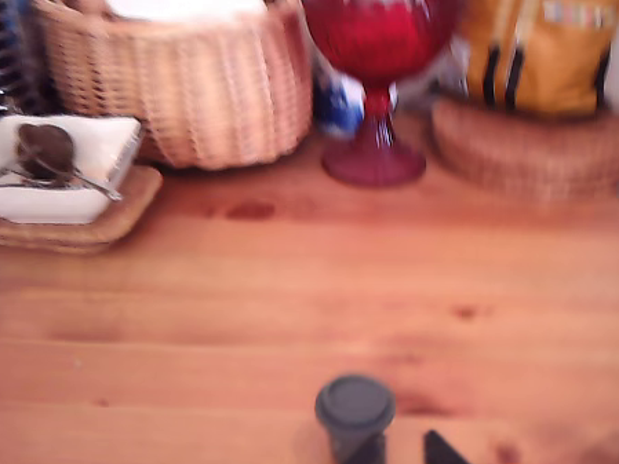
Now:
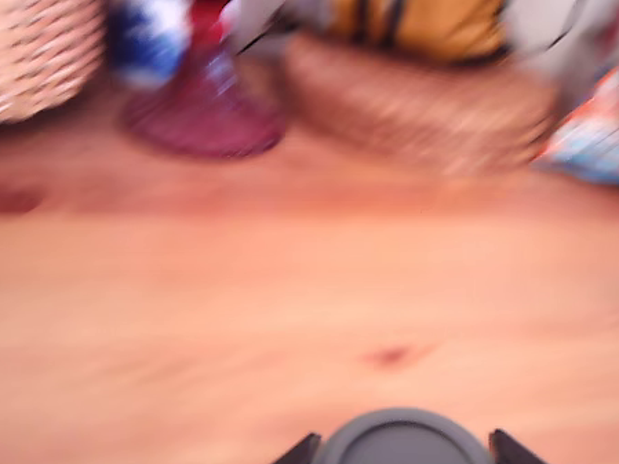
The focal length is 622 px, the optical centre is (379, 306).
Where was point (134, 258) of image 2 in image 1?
[322, 246]
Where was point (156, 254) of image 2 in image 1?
[335, 245]
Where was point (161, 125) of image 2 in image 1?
[344, 165]
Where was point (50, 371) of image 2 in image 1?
[277, 301]
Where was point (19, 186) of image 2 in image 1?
[261, 202]
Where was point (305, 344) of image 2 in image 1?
[415, 301]
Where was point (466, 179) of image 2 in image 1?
[555, 205]
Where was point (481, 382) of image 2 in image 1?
[523, 332]
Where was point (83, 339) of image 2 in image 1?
[293, 287]
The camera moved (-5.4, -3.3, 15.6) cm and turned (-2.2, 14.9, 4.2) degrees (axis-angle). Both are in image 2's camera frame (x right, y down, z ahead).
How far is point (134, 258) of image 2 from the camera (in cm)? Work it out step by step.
Match in image 1: (322, 246)
Lens distortion: small
Corrected for the turn = (322, 246) rotated by (2.2, -14.9, -4.2) degrees = (145, 228)
Disparity in y = 228 - 258 = -30 px
Pixels from centre = 228 - 306 = -78 px
Depth = (focal length · move down - pixels from centre · move ahead) / disparity = (622 · (-3.3) - (-78) · 15.6) / (-30) = (-2052.6 - (-1216.8)) / (-30) = -835.8 / (-30) = 27.9 cm
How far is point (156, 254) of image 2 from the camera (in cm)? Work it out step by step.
Match in image 1: (335, 245)
Lens distortion: small
Corrected for the turn = (335, 245) rotated by (2.2, -14.9, -4.2) degrees = (159, 226)
Disparity in y = 226 - 254 = -28 px
Pixels from centre = 226 - 306 = -80 px
Depth = (focal length · move down - pixels from centre · move ahead) / disparity = (622 · (-3.3) - (-80) · 15.6) / (-28) = (-2052.6 - (-1248)) / (-28) = -804.6 / (-28) = 28.7 cm
